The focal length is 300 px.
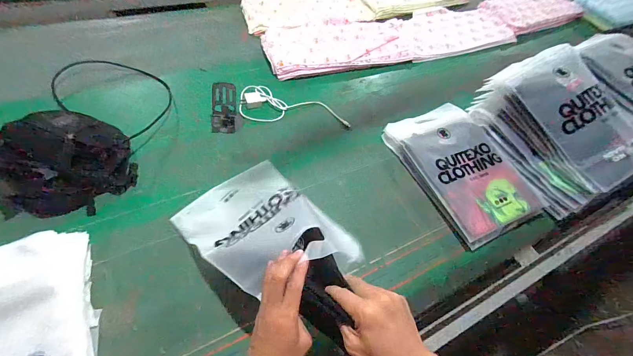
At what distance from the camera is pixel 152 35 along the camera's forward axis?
95.0cm

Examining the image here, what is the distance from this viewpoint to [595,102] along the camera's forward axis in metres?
0.654

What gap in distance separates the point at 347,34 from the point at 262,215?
0.772 m

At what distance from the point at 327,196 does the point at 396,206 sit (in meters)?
0.164

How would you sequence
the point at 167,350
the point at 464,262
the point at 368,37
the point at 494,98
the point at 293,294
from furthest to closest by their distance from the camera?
the point at 368,37
the point at 494,98
the point at 464,262
the point at 167,350
the point at 293,294

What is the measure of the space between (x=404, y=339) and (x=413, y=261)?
318 mm

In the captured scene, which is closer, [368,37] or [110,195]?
[110,195]

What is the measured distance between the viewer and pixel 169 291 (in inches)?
21.46

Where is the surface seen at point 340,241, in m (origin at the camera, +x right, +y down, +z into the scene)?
(0.039, 0.104, 0.483)

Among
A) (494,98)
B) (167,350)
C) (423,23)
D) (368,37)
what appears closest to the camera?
(167,350)

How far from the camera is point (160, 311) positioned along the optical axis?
0.526 meters

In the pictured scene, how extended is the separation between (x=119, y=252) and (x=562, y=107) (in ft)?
3.212

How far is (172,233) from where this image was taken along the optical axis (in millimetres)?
600

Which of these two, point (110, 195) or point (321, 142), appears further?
point (321, 142)

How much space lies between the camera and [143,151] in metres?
0.684

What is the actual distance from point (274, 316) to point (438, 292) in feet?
1.274

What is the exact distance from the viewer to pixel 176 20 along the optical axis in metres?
1.004

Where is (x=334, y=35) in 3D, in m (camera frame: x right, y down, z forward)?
(0.062, -0.494, 1.027)

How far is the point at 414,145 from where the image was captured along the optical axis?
0.737 m

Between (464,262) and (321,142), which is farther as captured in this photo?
(321,142)

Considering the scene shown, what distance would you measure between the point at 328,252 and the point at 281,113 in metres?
0.498

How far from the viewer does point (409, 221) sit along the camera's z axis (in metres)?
0.670

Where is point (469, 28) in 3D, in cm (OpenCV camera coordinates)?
(61.8, -60.2, 119.3)
